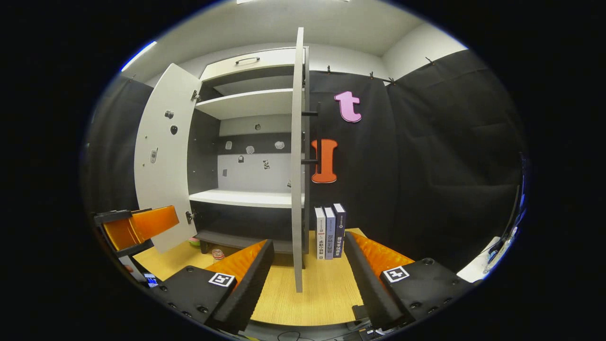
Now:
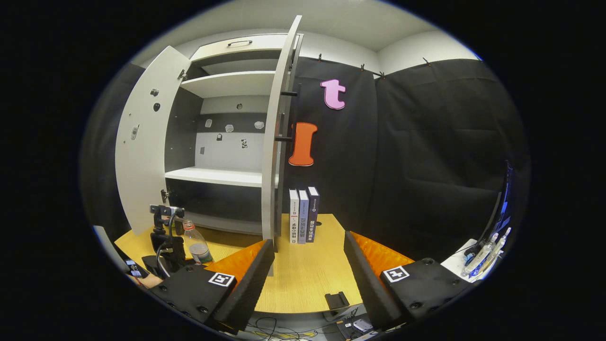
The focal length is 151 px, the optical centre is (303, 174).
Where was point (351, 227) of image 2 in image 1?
[378, 239]
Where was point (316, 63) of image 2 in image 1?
[327, 76]
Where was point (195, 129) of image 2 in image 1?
[216, 152]
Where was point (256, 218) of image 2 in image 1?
[286, 238]
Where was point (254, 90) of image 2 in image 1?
[271, 110]
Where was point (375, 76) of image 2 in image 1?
[385, 82]
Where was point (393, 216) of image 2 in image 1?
[420, 225]
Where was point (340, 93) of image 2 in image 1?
[354, 104]
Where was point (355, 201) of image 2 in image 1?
[381, 213]
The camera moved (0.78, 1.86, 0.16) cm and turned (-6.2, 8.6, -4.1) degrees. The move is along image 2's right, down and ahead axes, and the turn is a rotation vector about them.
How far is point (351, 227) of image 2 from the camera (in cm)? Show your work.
Match in image 1: (378, 239)
Lens distortion: too large to triangulate
Depth by eye ≈ 108.9 cm
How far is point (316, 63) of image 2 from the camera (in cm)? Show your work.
Match in image 1: (327, 76)
Lens distortion: too large to triangulate
Depth by eye ≈ 85.2 cm
